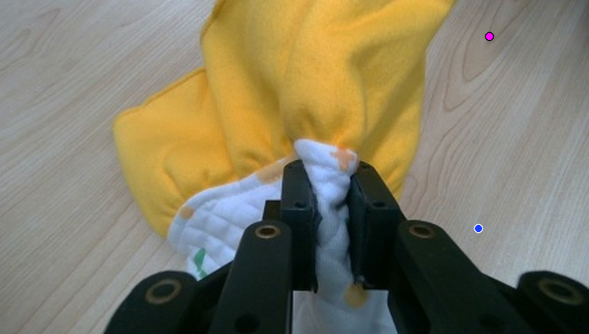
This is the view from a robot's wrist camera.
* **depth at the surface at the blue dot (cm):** 17.2
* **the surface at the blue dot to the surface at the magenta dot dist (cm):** 14.1
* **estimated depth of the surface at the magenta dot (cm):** 21.5
